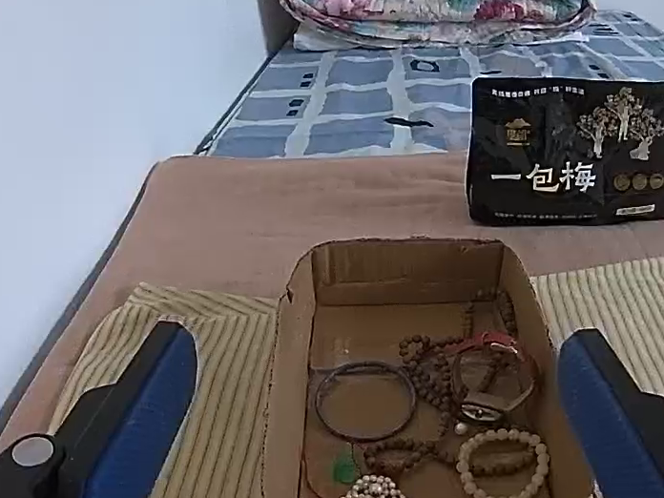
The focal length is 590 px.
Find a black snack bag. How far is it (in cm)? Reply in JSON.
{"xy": [556, 149], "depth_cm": 57.9}
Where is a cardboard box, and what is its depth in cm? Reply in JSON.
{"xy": [355, 300], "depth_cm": 48.7}
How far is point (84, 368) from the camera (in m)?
0.419
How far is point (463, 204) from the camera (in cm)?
64.7
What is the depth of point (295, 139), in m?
0.867
